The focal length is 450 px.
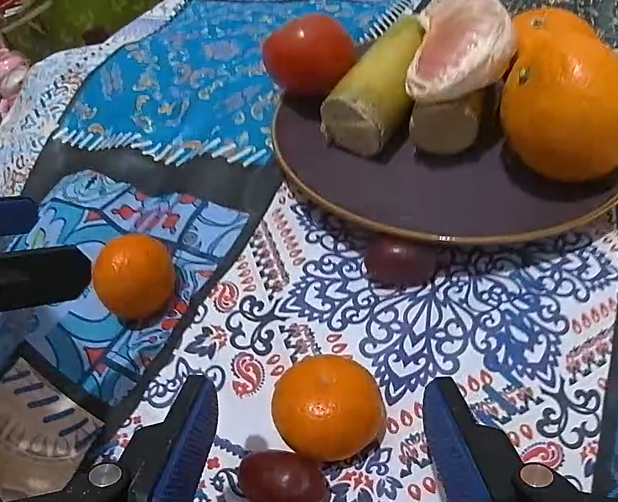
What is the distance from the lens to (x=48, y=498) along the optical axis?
6.6cm

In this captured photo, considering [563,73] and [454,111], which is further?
[454,111]

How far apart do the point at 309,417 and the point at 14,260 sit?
4.05 inches

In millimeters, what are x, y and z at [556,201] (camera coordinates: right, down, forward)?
(106, -22, 173)

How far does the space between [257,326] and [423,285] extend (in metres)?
0.067

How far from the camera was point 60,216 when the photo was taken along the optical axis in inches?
9.51

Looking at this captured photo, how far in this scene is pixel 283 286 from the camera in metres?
0.186

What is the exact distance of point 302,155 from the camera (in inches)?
8.61

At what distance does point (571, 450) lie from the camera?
11.8 cm

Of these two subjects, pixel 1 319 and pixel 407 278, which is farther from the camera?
pixel 1 319

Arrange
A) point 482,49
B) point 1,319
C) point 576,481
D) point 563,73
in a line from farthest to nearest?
point 1,319, point 482,49, point 563,73, point 576,481

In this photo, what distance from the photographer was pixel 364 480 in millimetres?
128

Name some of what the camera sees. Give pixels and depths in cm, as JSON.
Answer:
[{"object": "peeled pomelo segment", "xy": [463, 45], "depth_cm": 18.2}, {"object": "small dark red fruit", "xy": [283, 481], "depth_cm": 12.1}, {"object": "tomato", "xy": [307, 53], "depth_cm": 21.9}]

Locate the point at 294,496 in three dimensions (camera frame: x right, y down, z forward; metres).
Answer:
(-0.004, 0.072, 0.119)

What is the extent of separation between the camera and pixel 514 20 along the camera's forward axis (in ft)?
0.691

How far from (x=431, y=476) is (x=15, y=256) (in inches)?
5.77

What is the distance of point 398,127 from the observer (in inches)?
8.49

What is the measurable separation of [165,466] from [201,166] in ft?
0.647
